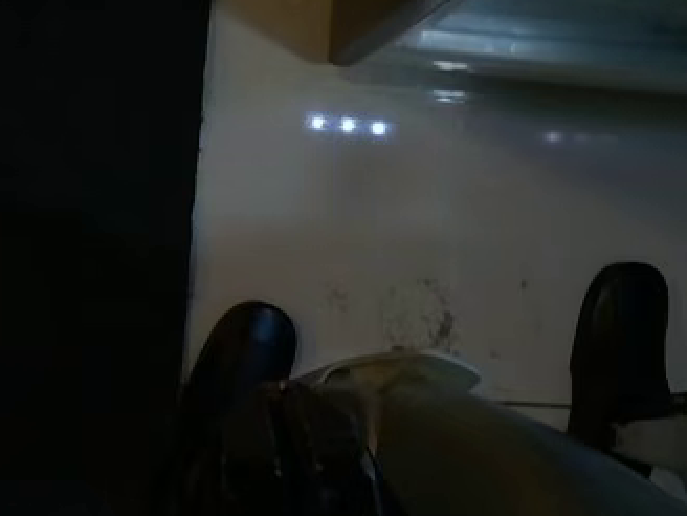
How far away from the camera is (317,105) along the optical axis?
610 mm

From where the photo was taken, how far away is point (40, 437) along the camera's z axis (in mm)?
548

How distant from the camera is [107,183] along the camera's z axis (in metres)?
0.570

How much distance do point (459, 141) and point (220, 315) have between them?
0.715 feet

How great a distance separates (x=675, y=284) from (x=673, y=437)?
145 millimetres

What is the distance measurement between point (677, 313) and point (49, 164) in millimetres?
494

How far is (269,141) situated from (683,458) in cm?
34.8

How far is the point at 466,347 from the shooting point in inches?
25.54

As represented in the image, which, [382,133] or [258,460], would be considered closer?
[258,460]

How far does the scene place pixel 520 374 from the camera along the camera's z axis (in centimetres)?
65.8

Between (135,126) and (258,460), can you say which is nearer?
(258,460)

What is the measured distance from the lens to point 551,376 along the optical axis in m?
0.666

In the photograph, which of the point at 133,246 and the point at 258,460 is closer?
the point at 258,460

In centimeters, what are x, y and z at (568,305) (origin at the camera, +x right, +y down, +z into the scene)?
(17.0, 3.8, 67.1)

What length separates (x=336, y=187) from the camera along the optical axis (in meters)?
0.615

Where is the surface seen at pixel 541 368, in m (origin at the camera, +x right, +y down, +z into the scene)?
(0.149, 0.085, 0.663)

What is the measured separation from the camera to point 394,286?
634 mm

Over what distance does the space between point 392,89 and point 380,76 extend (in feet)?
0.042

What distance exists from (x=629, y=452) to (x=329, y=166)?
30.7 centimetres

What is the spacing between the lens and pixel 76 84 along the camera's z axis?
0.561 metres

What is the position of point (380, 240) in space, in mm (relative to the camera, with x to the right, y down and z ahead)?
(25, -12, 627)
